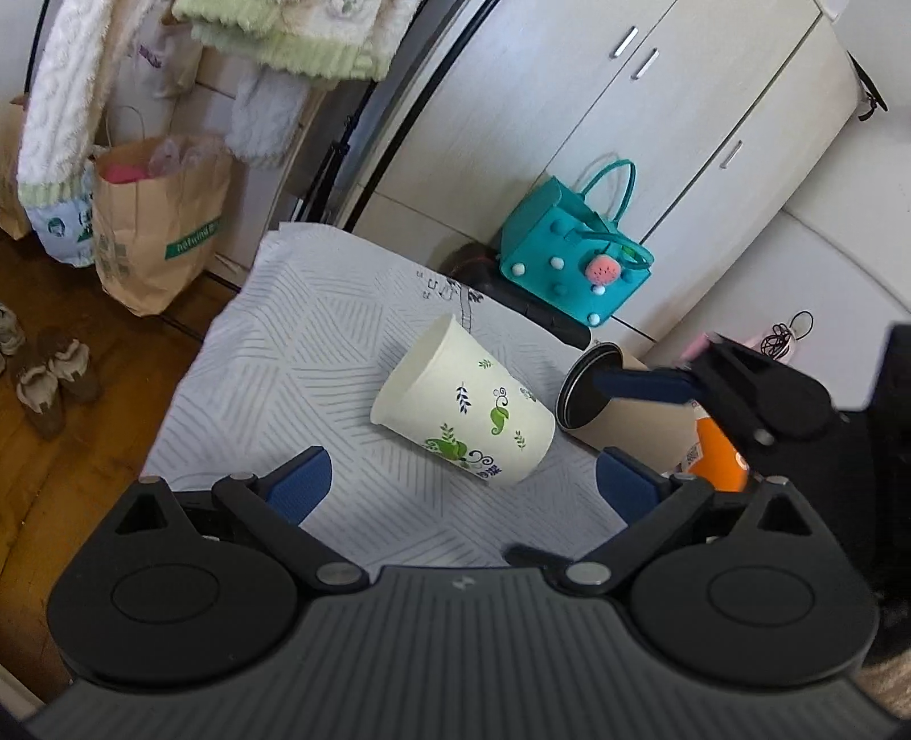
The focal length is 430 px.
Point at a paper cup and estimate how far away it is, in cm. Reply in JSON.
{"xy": [450, 399], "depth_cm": 18.3}
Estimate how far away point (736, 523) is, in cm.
7.4
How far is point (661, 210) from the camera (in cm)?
95.8
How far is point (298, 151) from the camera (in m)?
0.89
